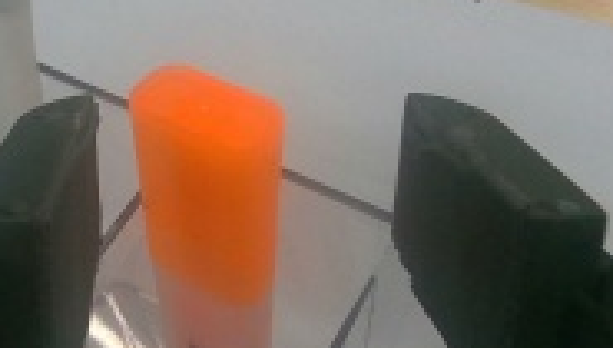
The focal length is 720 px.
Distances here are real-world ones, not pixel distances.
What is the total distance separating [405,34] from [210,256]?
0.18 meters

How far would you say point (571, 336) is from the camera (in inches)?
3.30

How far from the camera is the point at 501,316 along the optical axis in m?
0.08

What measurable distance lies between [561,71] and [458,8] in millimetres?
46

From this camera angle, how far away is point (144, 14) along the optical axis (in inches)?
11.49

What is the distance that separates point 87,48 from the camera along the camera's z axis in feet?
0.92

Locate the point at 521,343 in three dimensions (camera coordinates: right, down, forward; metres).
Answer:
(0.023, 0.019, 0.084)

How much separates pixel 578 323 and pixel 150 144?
0.209ft

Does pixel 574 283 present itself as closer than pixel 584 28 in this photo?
Yes

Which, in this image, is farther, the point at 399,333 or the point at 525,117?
the point at 525,117

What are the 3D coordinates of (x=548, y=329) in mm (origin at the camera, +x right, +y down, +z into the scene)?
(26, 17, 84)

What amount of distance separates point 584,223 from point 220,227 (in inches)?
2.29

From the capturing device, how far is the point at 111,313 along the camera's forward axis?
21.6 centimetres

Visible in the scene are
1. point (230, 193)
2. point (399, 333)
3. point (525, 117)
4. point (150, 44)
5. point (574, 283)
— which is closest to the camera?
point (574, 283)

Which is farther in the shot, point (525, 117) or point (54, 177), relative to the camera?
point (525, 117)

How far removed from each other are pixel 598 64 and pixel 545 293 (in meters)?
0.21

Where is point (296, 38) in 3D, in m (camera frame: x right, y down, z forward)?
(-0.005, -0.053, 0.284)

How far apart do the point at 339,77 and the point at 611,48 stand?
0.10m

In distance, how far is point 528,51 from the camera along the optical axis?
278 millimetres

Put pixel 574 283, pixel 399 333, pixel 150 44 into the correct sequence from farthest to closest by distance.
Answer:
pixel 150 44 > pixel 399 333 > pixel 574 283

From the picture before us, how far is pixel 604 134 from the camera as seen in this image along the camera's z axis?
0.845 feet

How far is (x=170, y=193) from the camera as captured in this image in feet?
0.38

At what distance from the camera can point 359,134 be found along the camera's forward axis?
258 mm
